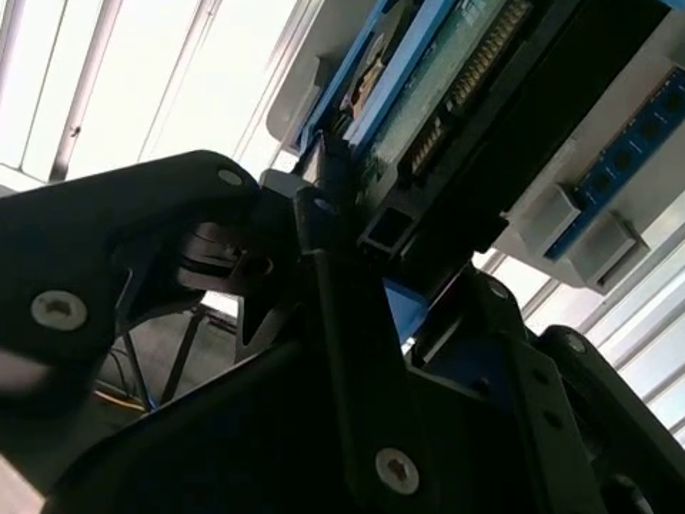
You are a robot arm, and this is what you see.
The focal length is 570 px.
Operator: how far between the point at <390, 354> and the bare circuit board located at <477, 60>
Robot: 5.2 centimetres
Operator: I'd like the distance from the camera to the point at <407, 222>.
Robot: 10.7 centimetres
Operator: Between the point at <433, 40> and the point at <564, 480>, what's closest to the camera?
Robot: the point at <564, 480>
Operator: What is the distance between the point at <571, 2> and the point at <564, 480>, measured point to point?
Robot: 6.9 centimetres
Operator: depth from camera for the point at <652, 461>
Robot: 9.7 centimetres
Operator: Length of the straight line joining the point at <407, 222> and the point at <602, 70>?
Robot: 4.2 centimetres
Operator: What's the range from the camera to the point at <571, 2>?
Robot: 8.4 centimetres
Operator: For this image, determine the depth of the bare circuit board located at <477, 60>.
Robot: 9.6 centimetres
